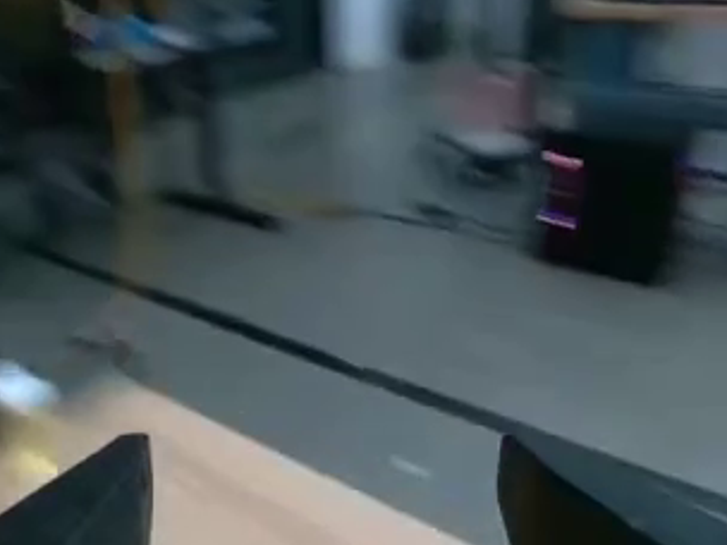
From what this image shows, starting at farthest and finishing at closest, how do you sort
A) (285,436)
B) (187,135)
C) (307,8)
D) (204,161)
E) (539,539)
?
(307,8) > (187,135) > (204,161) > (285,436) > (539,539)

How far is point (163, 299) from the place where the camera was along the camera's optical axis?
275.1 centimetres

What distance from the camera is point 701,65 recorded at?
306.1 centimetres

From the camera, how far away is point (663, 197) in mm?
2667

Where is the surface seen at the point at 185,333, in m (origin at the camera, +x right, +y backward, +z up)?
(-0.596, -2.531, -0.202)

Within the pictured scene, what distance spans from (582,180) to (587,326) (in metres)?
0.56

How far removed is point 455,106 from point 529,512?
396.6cm

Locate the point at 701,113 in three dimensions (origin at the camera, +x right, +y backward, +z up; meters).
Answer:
(1.139, -2.853, 0.536)

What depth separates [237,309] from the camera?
105.37 inches

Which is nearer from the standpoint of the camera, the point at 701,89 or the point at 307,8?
the point at 701,89

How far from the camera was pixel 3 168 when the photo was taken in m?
3.41

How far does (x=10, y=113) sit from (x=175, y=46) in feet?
2.42

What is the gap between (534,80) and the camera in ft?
12.23

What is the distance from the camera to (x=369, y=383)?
2.26m

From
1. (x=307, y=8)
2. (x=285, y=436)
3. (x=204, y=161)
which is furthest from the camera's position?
(x=307, y=8)

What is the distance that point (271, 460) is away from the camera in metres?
0.42

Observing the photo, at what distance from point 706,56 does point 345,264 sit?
150.6 cm

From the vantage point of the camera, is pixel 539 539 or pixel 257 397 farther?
pixel 257 397

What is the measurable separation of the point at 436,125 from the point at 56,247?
2.16 m

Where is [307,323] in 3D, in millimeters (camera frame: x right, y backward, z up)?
(-192, -2579, -172)

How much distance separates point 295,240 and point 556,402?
139.5cm

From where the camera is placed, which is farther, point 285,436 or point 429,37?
point 429,37

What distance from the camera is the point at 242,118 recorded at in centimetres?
479.2
